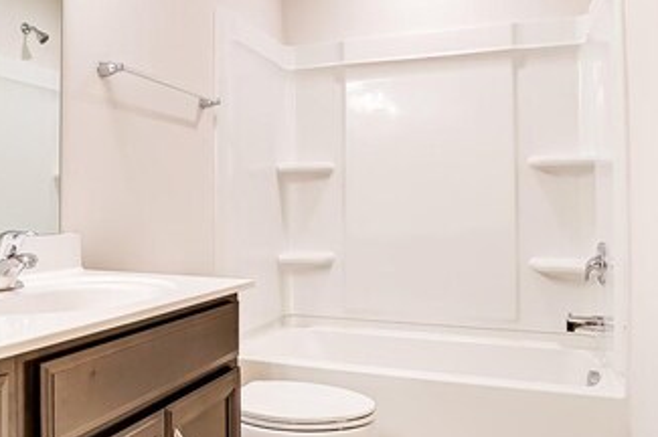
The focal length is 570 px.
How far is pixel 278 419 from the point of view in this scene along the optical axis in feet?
5.40

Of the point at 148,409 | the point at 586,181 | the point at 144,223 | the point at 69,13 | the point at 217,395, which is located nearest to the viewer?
the point at 148,409

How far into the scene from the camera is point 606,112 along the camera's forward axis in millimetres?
2236

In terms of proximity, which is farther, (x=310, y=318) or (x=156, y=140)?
(x=310, y=318)

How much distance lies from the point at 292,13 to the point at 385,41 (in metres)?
0.58

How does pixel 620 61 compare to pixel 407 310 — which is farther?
pixel 407 310

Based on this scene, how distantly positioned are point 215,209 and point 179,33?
0.71 metres

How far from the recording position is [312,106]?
3144 millimetres

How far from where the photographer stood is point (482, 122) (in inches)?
113

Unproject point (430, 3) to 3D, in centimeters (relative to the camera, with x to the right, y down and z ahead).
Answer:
(50, -109, 296)

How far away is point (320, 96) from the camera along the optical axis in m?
3.13

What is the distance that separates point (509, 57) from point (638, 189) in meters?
1.29

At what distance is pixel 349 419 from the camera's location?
66.2 inches

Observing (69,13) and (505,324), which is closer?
(69,13)

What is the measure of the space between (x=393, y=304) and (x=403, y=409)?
835mm

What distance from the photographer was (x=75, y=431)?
82 centimetres

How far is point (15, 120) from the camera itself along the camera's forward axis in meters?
1.41

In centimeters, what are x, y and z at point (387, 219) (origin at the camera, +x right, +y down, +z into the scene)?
(29, 1, 299)

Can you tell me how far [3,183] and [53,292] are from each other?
0.35m

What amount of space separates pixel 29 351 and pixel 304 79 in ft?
8.54

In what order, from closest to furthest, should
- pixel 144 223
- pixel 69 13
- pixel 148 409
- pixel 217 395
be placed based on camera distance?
1. pixel 148 409
2. pixel 217 395
3. pixel 69 13
4. pixel 144 223

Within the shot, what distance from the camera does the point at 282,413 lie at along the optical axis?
5.58 ft

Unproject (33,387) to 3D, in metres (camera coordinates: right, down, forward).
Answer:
(-0.42, 0.24, 0.76)
